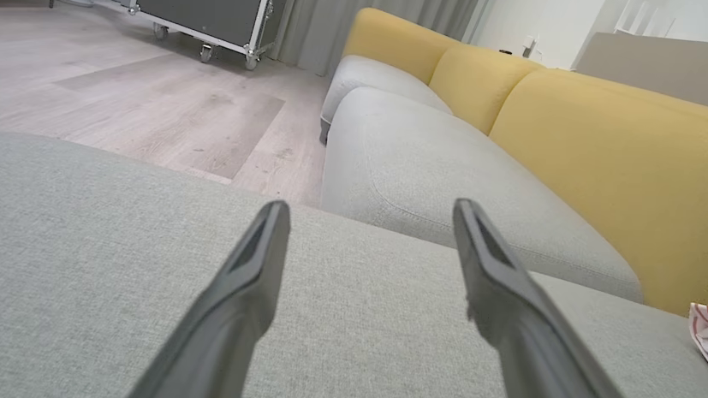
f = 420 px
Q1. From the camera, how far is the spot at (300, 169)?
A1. approx. 153.1 centimetres

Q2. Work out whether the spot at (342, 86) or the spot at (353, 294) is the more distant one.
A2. the spot at (342, 86)

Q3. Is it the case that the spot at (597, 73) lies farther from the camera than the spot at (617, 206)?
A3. yes

